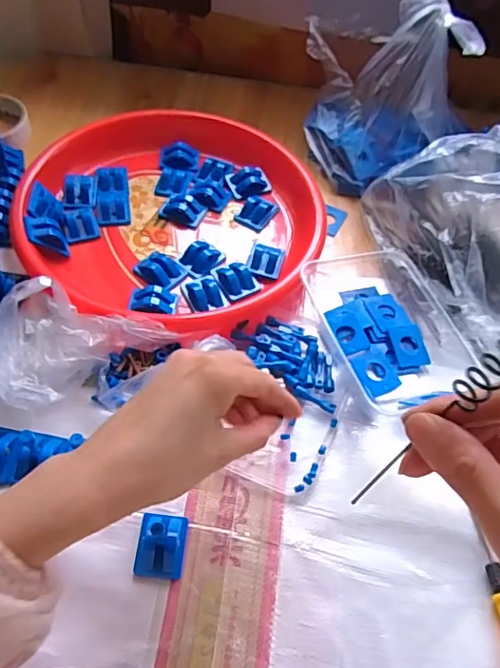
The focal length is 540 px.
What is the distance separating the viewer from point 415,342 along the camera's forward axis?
19.62 inches

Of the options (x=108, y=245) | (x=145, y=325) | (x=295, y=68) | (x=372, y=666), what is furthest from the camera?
(x=295, y=68)

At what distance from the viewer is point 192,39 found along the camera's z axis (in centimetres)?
76.0

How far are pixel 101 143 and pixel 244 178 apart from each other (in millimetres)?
162

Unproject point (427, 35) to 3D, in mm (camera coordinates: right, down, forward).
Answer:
(169, -282, 558)

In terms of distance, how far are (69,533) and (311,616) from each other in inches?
7.55

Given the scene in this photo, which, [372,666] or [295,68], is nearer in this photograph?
[372,666]

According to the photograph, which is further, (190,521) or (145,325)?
(145,325)

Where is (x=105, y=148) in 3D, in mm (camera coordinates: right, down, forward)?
(-160, -201, 610)

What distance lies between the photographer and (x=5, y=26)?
2.373ft

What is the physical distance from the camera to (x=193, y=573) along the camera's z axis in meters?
0.36

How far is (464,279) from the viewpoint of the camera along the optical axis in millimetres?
499

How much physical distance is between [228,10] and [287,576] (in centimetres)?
67.8

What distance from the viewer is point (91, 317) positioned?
0.43 meters

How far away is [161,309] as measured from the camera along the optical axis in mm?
489

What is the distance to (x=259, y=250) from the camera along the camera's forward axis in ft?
1.77

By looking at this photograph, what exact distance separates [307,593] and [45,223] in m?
0.40

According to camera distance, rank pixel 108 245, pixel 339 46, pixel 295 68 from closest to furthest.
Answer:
1. pixel 108 245
2. pixel 339 46
3. pixel 295 68

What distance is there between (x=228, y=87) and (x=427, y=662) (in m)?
0.69

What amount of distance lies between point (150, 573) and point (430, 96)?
53.5 cm

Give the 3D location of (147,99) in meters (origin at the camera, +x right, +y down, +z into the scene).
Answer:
(-0.131, -0.294, 0.712)

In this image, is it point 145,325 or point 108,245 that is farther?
point 108,245

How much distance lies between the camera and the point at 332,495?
40.7 cm
